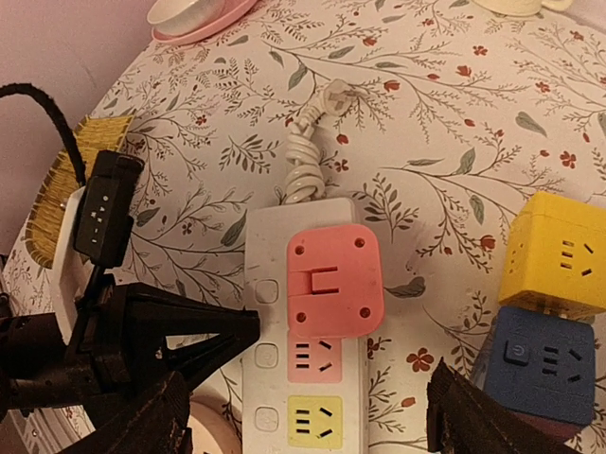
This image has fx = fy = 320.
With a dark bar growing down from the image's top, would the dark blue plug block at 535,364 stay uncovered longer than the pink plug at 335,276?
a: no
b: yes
b
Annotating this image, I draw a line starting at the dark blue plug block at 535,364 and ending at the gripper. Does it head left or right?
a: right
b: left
b
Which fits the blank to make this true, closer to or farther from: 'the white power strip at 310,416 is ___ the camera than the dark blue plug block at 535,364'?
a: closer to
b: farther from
b
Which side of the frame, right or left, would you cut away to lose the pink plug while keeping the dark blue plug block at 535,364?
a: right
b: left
b
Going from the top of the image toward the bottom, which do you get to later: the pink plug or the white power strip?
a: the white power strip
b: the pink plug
a
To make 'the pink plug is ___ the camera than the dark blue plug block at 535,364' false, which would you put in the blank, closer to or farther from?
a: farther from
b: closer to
b
